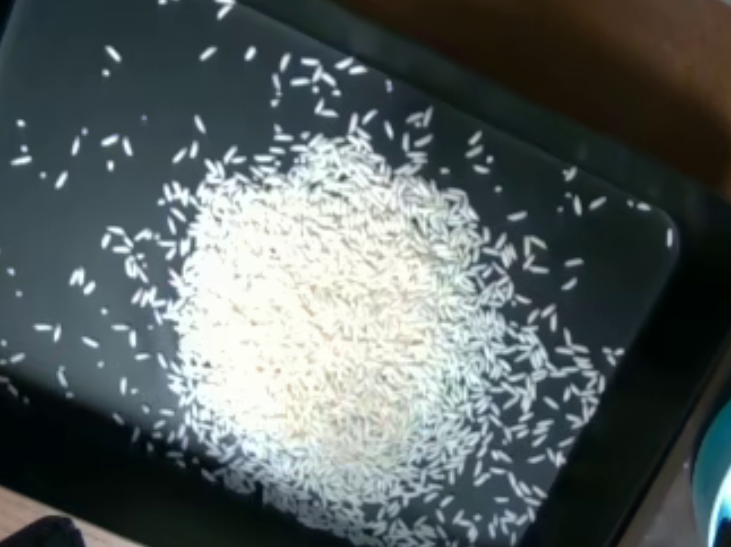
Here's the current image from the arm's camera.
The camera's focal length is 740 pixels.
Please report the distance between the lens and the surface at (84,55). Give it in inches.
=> That's 10.1 in.
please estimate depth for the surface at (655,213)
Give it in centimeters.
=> Its depth is about 25.8 cm.
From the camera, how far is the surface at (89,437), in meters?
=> 0.282 m or so.
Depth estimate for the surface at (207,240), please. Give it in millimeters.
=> About 266 mm from the camera.
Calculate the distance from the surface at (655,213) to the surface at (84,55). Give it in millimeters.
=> That's roughly 206 mm.
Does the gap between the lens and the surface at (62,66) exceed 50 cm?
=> Nope
